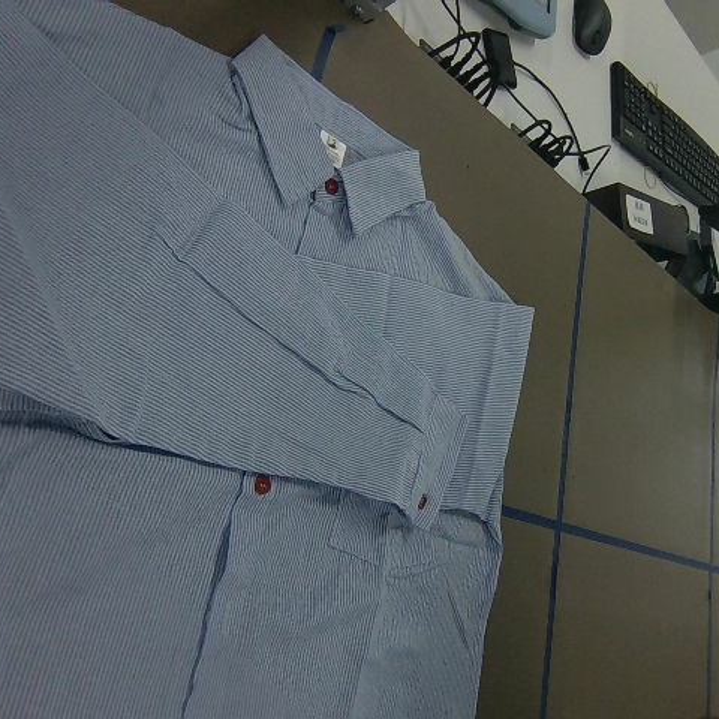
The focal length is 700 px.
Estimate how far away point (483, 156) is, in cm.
72.1
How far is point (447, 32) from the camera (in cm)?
84.5
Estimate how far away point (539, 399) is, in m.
0.75
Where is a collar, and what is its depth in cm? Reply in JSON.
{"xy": [292, 105], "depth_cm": 53.0}
